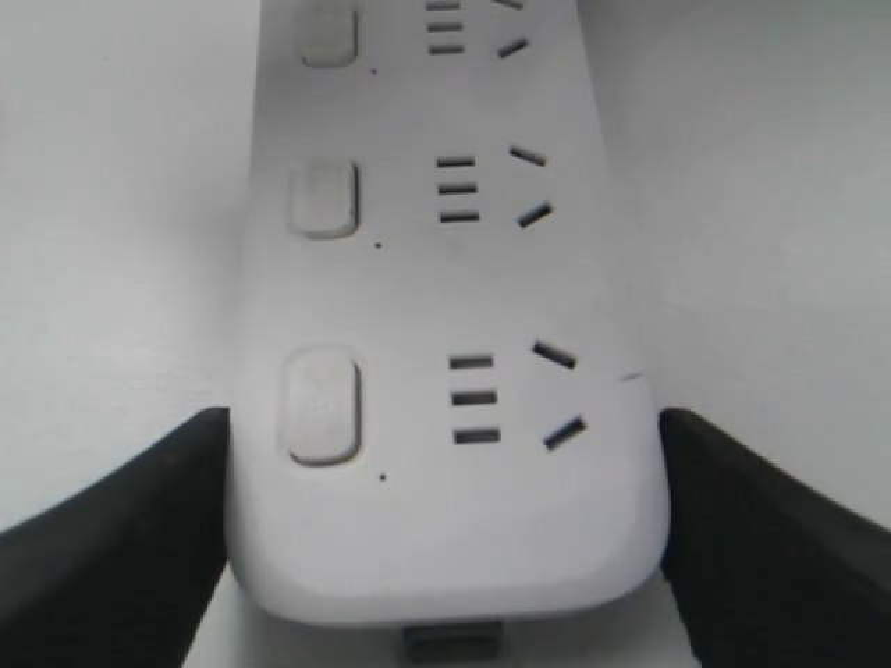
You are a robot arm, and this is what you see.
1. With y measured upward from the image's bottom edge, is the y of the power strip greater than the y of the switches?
no
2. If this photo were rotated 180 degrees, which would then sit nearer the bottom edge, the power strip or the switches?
the switches
